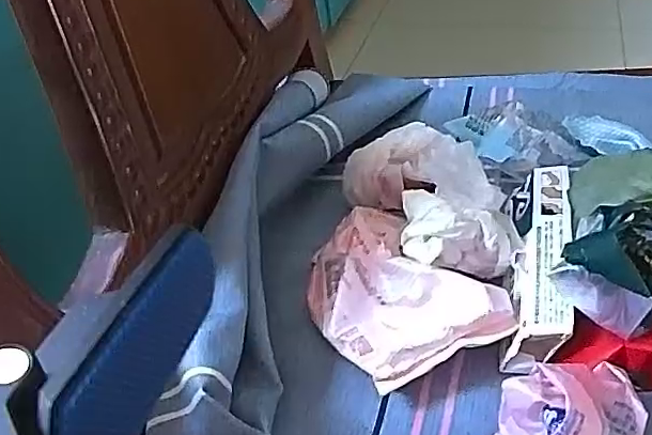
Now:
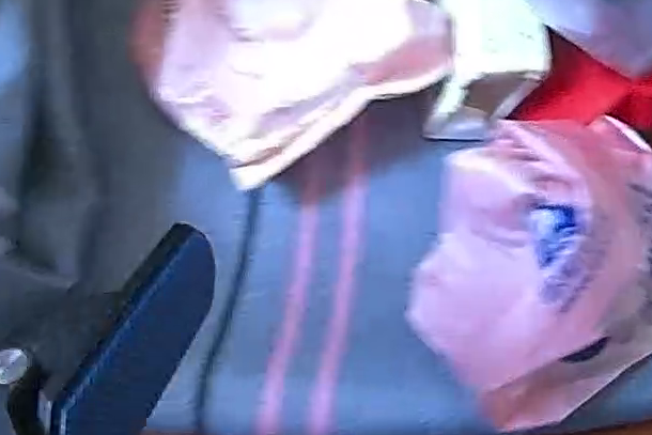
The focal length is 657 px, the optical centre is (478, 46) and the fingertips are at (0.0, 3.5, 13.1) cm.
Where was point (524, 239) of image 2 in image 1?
[540, 427]
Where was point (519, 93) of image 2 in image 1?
[557, 347]
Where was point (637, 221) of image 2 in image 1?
[609, 421]
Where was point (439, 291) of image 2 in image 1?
out of view
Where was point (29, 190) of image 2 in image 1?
[239, 380]
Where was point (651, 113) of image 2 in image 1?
[638, 360]
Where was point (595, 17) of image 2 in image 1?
[602, 304]
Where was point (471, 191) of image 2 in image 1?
[512, 400]
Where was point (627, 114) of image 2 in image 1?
[622, 360]
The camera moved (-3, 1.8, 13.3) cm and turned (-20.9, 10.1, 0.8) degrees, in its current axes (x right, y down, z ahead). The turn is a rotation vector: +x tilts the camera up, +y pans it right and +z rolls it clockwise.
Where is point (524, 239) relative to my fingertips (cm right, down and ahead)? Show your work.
Match in image 1: (540, 427)
Lens distortion: too large to triangulate
Depth ≈ 14.8 cm
Right of the camera ≈ 1.1 cm
Down from the camera ≈ 4.5 cm
From the fingertips = (right, down, depth) - fingertips = (1.1, 4.5, 14.8) - (0.0, 3.5, 13.1) = (1.1, 1.0, 1.7) cm
Would the fingertips close on that exact spot? maybe
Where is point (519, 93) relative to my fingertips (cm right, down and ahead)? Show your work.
Match in image 1: (557, 347)
Lens distortion: too large to triangulate
Depth ≈ 20.2 cm
Right of the camera = (x - centre x) · depth / focal length = (519 - 478) · 20.2 / 657 = 1.3 cm
Down from the camera = (y - centre y) · depth / focal length = (93 - 46) · 20.2 / 657 = 1.4 cm
From the fingertips = (right, down, depth) - fingertips = (1.3, 1.4, 20.2) - (0.0, 3.5, 13.1) = (1.3, -2.1, 7.1) cm
Would the fingertips close on that exact spot? no
